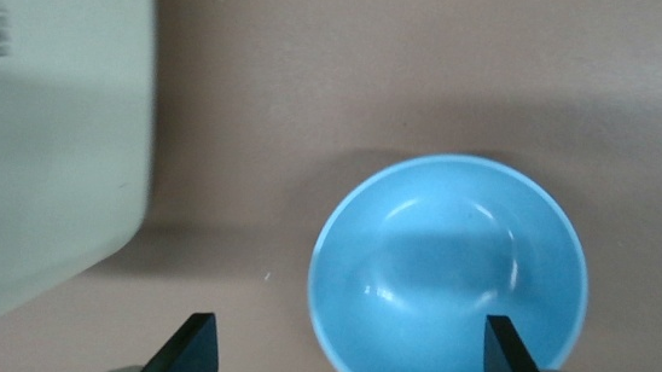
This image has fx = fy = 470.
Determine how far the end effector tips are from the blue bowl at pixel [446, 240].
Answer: 0.114 metres.
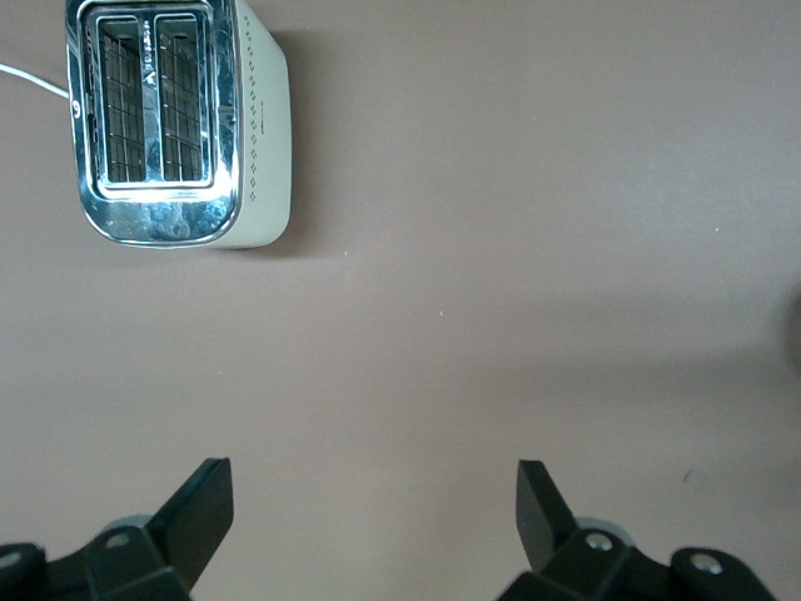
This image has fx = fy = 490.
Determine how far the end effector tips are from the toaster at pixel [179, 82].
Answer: 0.434 metres.
